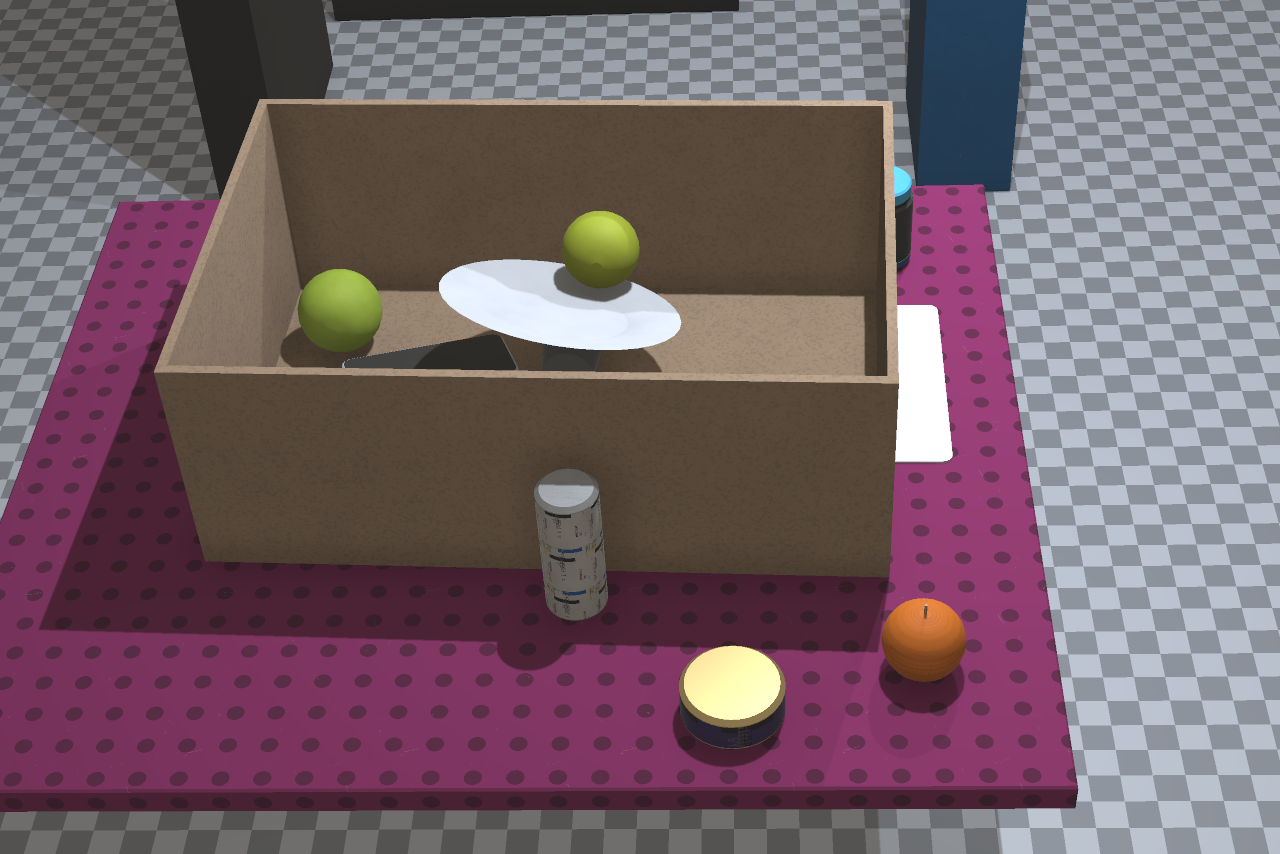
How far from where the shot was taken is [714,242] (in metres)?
2.021

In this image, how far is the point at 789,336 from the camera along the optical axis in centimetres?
199.9

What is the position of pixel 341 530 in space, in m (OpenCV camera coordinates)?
(-0.258, 0.089, 1.772)

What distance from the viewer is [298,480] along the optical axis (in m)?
1.735

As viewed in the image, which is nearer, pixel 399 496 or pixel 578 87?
pixel 399 496

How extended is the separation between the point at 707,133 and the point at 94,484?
0.657 meters

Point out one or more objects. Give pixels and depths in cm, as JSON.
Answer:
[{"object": "can", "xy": [571, 543], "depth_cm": 167.2}]

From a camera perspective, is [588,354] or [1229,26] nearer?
[588,354]

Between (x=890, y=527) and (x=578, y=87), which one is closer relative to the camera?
(x=890, y=527)

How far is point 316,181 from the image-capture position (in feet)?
6.592

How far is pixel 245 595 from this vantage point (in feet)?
5.837

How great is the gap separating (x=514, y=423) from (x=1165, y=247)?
1.729 m

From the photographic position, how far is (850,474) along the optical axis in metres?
1.681

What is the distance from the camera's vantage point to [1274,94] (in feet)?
11.199

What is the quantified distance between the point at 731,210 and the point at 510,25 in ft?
5.915

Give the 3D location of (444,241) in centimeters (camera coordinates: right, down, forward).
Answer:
(-19.5, -18.5, 204.7)

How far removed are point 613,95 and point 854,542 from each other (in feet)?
6.256

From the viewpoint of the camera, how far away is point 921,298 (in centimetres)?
203.7
